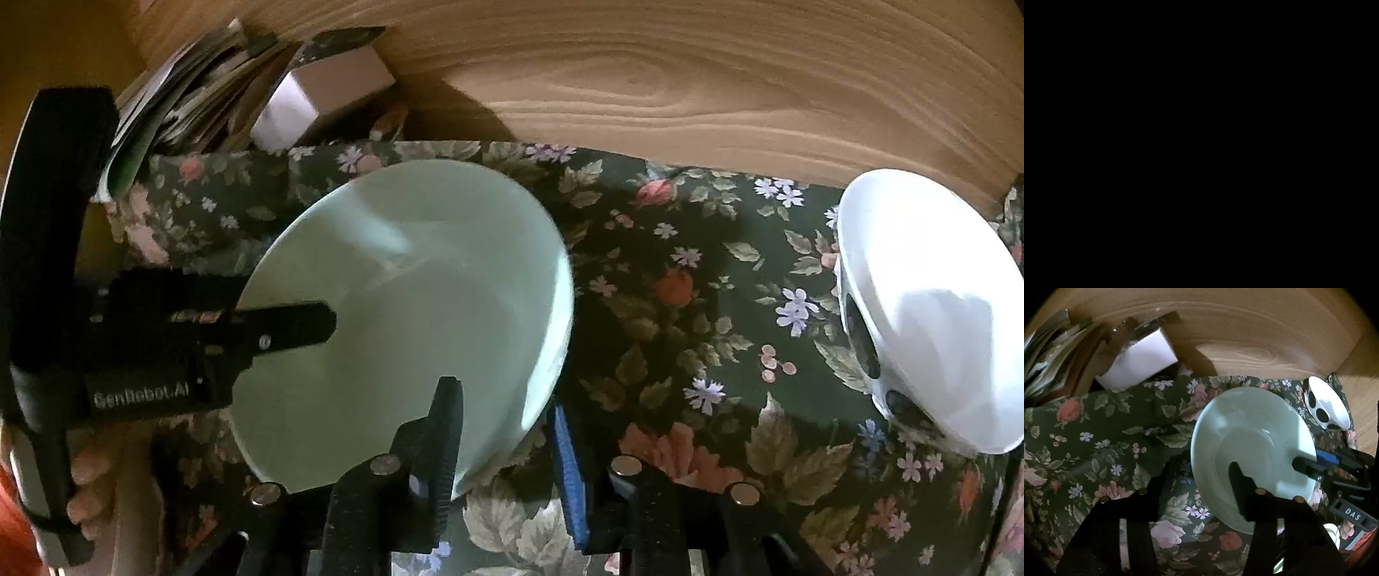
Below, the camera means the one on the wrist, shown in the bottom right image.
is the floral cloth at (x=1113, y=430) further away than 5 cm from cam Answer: yes
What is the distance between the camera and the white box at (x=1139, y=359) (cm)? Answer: 8.7 cm
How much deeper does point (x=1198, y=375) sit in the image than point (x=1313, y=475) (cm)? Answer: 10.1 cm
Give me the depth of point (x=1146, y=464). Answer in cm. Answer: 13.3 cm
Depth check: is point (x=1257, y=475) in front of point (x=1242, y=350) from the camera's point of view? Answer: yes
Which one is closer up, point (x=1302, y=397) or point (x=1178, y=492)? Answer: point (x=1178, y=492)
